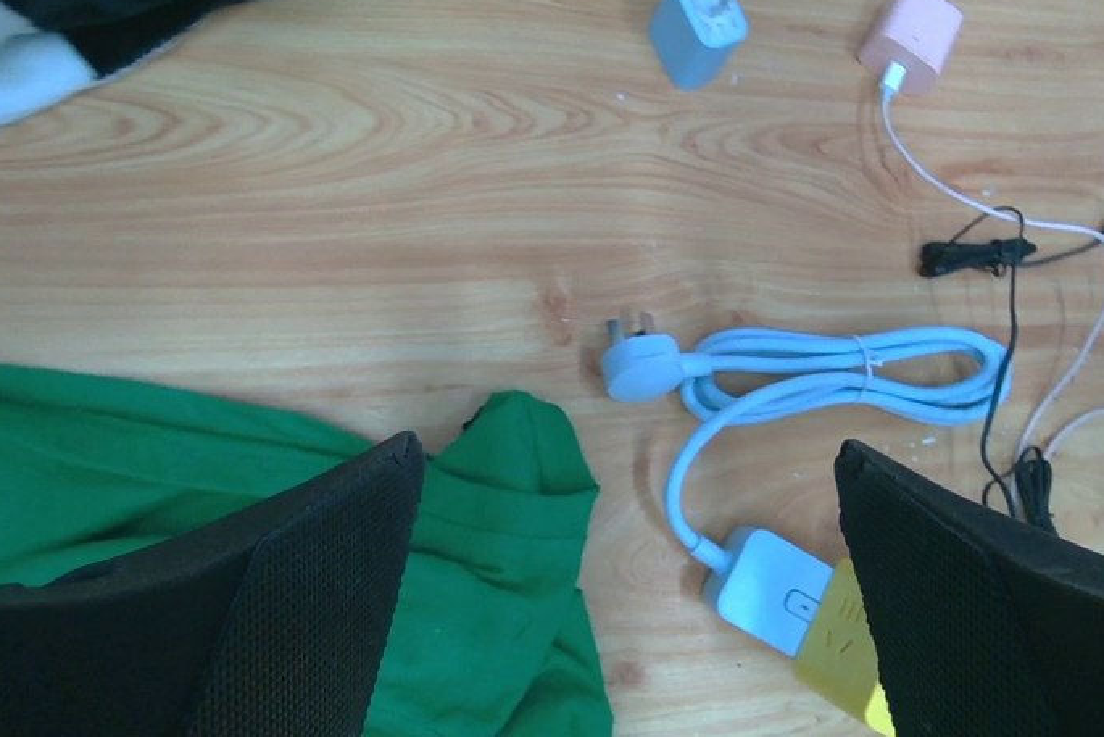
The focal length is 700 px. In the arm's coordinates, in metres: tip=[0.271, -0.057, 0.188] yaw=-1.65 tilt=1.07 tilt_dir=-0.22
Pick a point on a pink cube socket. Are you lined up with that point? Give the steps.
Pink cube socket: at (916, 28)
Spot straight below the gripper: (542, 460)
Gap right in the image ~ 0.189 m
Gap up in the image ~ 0.232 m
Image right, in the arm's axes = (cos(yaw), sin(yaw)) = (cos(-1.65), sin(-1.65)) = (-0.079, -0.997)
Image up, in the arm's axes = (-sin(yaw), cos(yaw)) = (0.997, -0.079)
Move = gap right * image right + gap up * image up = 0.189 * (-0.079, -0.997) + 0.232 * (0.997, -0.079) = (0.216, -0.207) m
Goal = tip + move = (0.271, -0.057) + (0.216, -0.207) = (0.487, -0.264) m
Distance to move = sqrt(0.216**2 + (-0.207)**2) = 0.299 m
Lined up (within 0.02 m)? 0.299 >= 0.02, so no
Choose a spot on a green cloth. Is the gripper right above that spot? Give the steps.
Green cloth: at (86, 463)
Spot straight below the gripper: (542, 460)
Gap right in the image ~ -0.174 m
Gap up in the image ~ -0.006 m
Image right, in the arm's axes = (cos(yaw), sin(yaw)) = (cos(-1.65), sin(-1.65)) = (-0.079, -0.997)
Image up, in the arm's axes = (-sin(yaw), cos(yaw)) = (0.997, -0.079)
Move = gap right * image right + gap up * image up = -0.174 * (-0.079, -0.997) + (-0.006) * (0.997, -0.079) = (0.008, 0.174) m
Goal = tip + move = (0.271, -0.057) + (0.008, 0.174) = (0.279, 0.117) m
Distance to move = sqrt(0.008**2 + 0.174**2) = 0.174 m
Lined up (within 0.02 m)? 0.174 >= 0.02, so no
